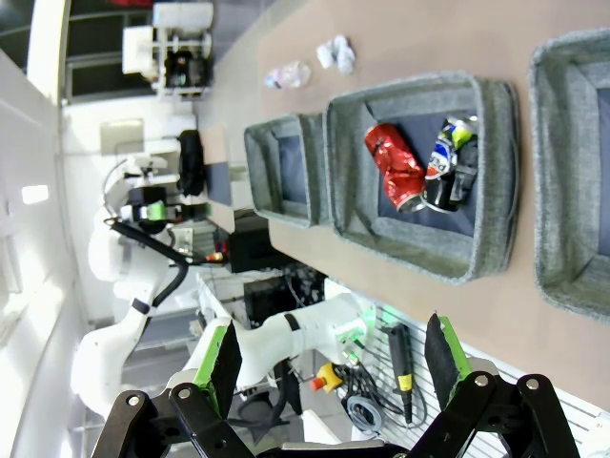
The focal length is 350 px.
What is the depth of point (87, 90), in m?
4.726
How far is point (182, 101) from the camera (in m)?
5.689
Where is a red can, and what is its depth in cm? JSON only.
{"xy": [396, 162], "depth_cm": 45.8}
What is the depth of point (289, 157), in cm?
81.6
